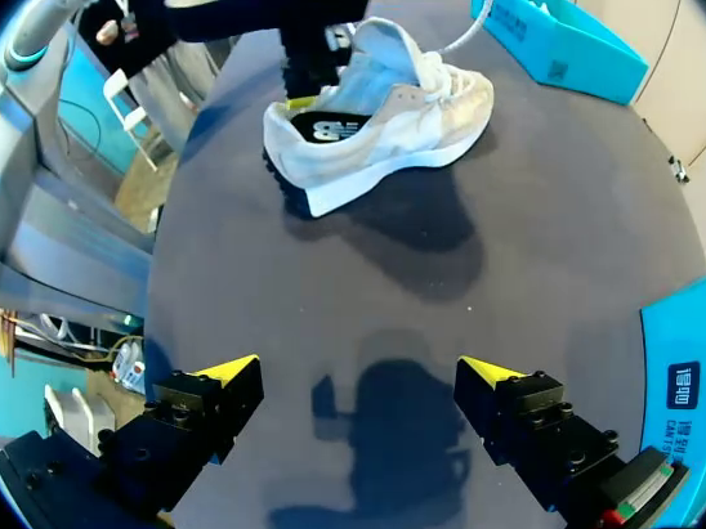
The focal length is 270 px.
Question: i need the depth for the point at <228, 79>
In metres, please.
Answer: Maybe 0.445 metres.

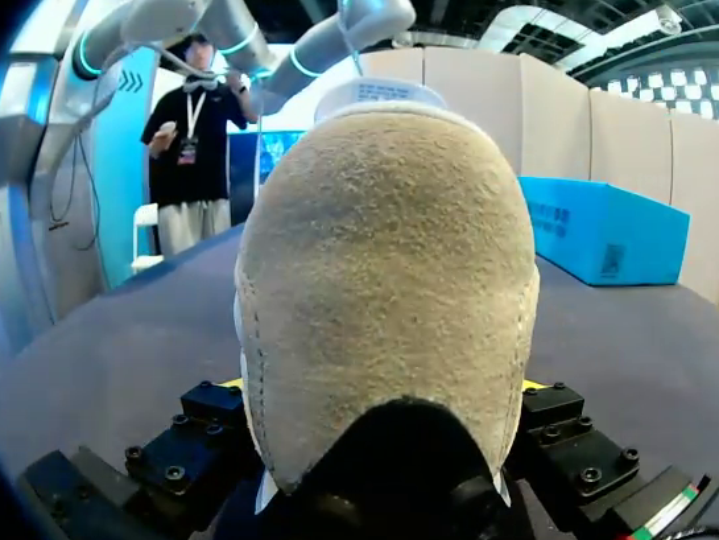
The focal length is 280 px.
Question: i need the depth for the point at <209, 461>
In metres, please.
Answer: Maybe 0.048 metres.

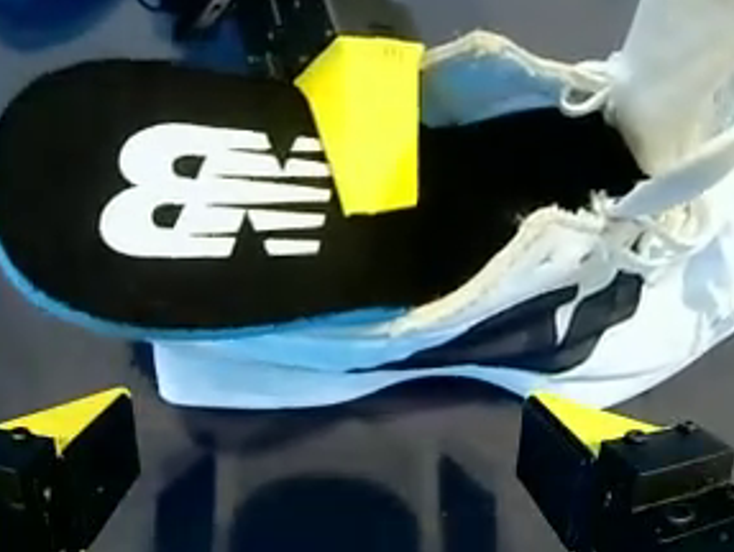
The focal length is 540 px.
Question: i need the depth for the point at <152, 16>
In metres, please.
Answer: Maybe 0.273 metres.

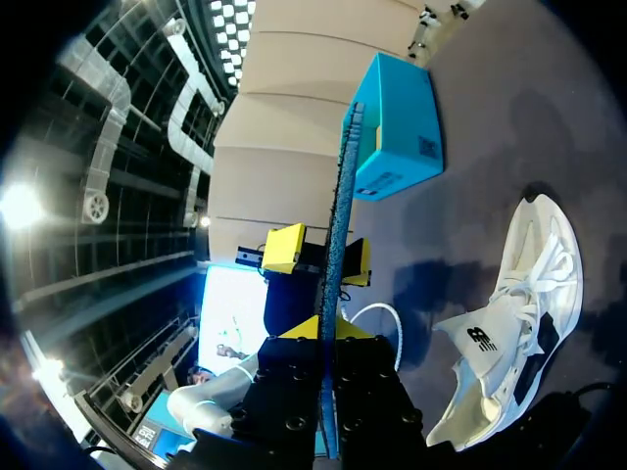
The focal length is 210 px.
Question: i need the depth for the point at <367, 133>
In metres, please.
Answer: Maybe 0.689 metres.

